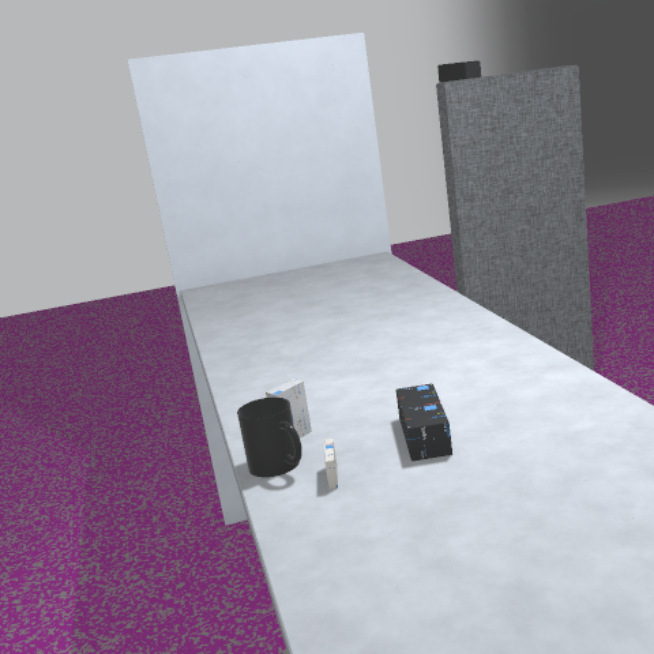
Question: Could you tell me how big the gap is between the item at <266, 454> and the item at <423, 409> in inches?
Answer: 5.5 inches

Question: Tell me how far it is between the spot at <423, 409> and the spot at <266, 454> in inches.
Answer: 8.7 inches

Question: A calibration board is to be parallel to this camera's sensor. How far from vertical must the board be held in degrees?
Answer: 17 degrees

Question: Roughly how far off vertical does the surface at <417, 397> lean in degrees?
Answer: 90 degrees

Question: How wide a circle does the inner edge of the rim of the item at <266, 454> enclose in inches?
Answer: 2.7 inches

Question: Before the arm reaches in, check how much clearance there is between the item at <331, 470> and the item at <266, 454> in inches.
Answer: 1.2 inches

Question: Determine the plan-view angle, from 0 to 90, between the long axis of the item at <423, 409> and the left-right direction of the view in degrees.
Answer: 88 degrees

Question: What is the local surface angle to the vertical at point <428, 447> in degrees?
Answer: 0 degrees

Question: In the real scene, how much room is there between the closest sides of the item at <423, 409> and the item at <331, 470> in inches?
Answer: 3.9 inches

